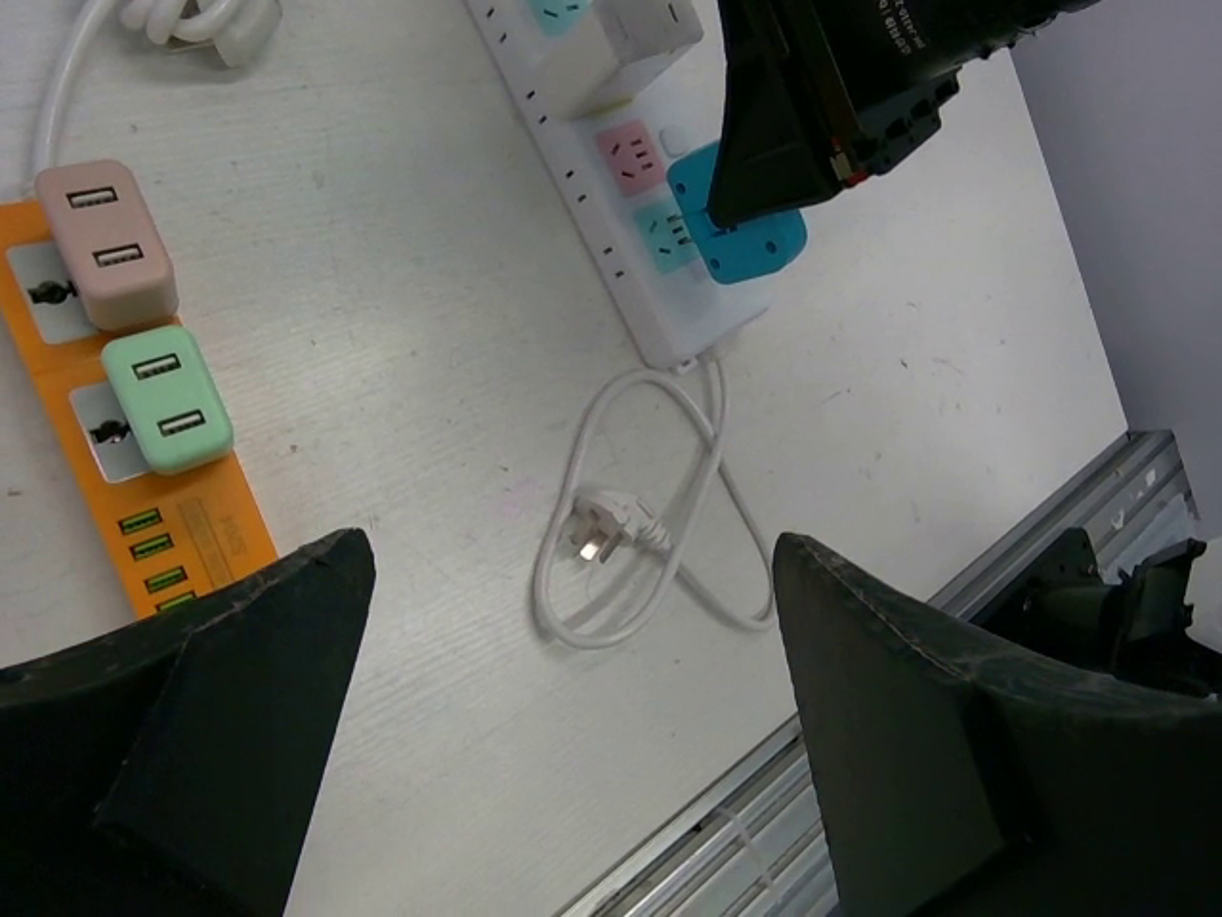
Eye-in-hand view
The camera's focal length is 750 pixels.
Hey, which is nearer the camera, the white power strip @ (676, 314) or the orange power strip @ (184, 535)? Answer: The orange power strip.
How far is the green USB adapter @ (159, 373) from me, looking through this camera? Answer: ~22.2 centimeters.
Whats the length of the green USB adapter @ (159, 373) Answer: ~4.2 centimeters.
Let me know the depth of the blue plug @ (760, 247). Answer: ~34.9 centimeters.
